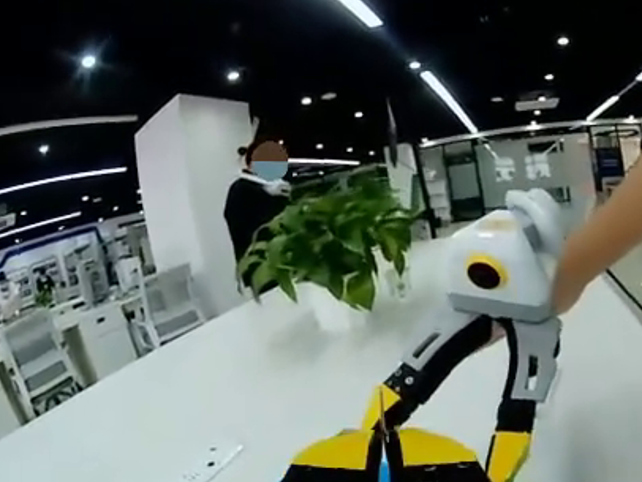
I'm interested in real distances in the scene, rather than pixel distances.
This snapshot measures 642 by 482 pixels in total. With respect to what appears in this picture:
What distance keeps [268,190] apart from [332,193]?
3.206ft

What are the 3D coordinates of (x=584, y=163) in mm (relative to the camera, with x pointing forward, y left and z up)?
(4436, -4514, 1550)

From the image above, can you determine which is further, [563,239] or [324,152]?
[324,152]

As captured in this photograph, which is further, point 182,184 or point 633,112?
point 633,112

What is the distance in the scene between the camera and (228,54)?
9.605ft

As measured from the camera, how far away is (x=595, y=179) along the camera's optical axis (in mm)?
4344

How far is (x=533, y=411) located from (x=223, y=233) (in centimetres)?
340.8

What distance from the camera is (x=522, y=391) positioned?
0.518 ft

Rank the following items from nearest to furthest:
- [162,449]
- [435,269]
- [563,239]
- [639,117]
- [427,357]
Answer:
[563,239] → [427,357] → [162,449] → [435,269] → [639,117]

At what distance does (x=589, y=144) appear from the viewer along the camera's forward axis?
4.321 m

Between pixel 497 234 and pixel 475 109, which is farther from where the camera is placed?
pixel 475 109

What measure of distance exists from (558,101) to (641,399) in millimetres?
6251

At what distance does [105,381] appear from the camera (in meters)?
0.706

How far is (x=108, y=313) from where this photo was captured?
2136 mm

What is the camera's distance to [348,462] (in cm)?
8.0

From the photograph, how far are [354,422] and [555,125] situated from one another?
6.259 meters

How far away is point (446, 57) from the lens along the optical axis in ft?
11.741

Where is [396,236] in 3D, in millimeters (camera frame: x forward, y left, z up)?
(679, -154, 11)

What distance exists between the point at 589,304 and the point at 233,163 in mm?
3569

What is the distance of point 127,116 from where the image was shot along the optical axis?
10.933ft

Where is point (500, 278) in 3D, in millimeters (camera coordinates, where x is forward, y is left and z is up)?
(181, -108, -22)

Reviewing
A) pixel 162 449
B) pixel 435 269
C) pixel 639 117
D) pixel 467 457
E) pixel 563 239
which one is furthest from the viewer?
pixel 639 117

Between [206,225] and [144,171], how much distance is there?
3.913 feet
